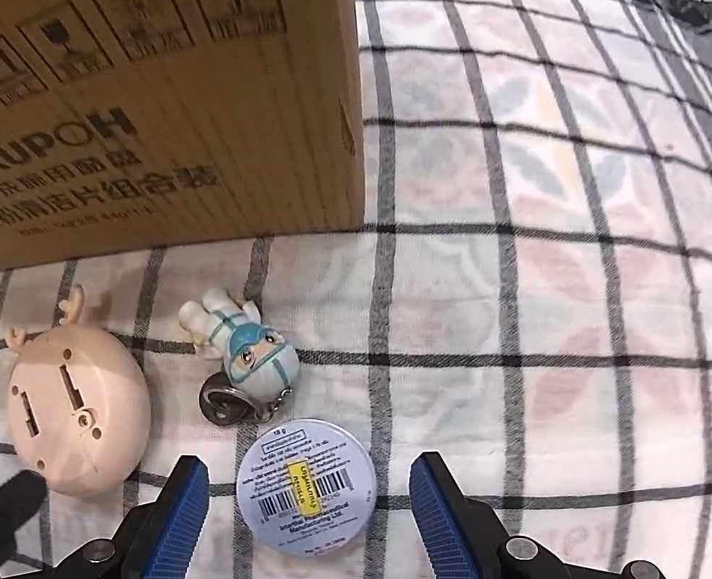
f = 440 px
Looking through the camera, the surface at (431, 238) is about 18.9 cm away.
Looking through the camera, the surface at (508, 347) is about 17.2 cm away.
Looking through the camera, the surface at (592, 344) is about 17.1 cm away.
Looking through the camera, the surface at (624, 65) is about 23.2 cm away.
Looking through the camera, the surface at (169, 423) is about 16.6 cm away.
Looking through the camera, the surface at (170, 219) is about 16.5 cm away.
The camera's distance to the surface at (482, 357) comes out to 17.1 cm.
